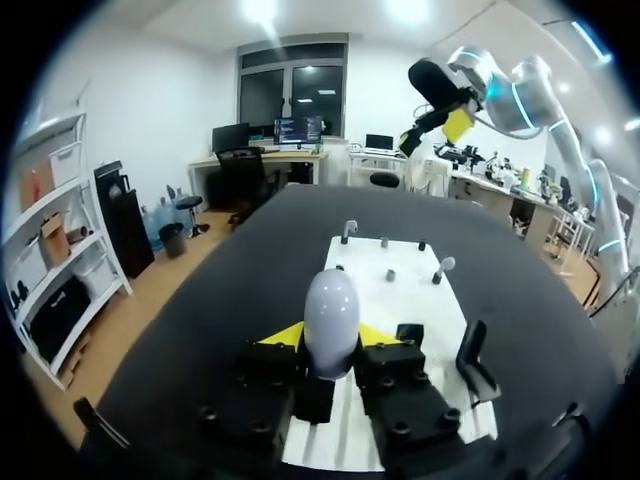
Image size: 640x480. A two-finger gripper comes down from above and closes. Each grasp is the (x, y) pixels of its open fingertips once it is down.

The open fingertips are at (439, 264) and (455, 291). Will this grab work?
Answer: Yes

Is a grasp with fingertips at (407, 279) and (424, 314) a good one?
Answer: No

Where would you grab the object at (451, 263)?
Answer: [[426, 280], [455, 275]]

